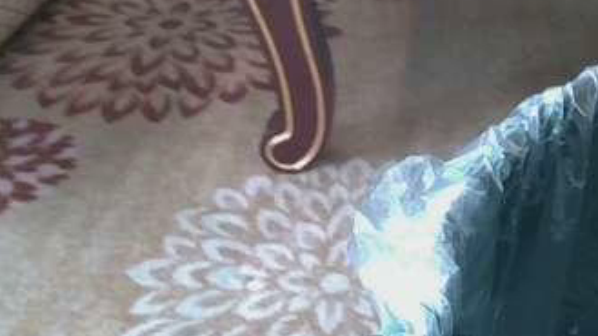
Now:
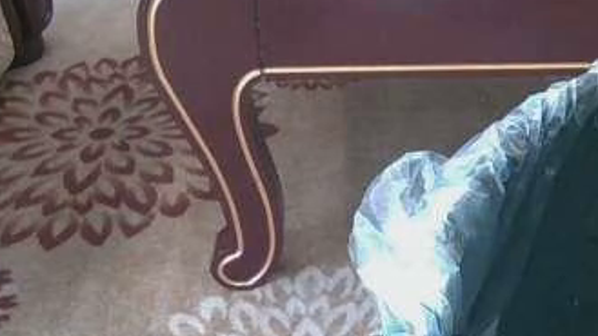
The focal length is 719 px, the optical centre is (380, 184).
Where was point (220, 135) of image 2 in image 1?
[276, 6]
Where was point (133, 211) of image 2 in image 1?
[192, 95]
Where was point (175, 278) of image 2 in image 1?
[225, 157]
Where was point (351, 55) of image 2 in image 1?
out of view
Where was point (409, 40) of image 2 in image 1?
out of view
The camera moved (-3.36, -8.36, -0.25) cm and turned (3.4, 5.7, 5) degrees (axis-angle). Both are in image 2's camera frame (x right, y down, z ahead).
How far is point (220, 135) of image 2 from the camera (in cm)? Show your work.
Same point in image 1: (276, 6)
Lens distortion: small
Without the rotation = (276, 6) rotated by (-3.4, -5.7, -5) degrees = (190, 60)
Parallax in y = 60 - 135 = -75 px
Pixels from centre = 60 - 184 = -124 px
Depth = (focal length * move down - pixels from centre * move ahead) / parallax = (719 * (-8.36) - (-124) * (-0.25)) / (-75) = (-6010.84 - 31) / (-75) = -6041.84 / (-75) = 80.6 cm
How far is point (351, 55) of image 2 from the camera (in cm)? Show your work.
Same point in image 1: out of view, so can't triangulate
Depth by eye: about 75.0 cm
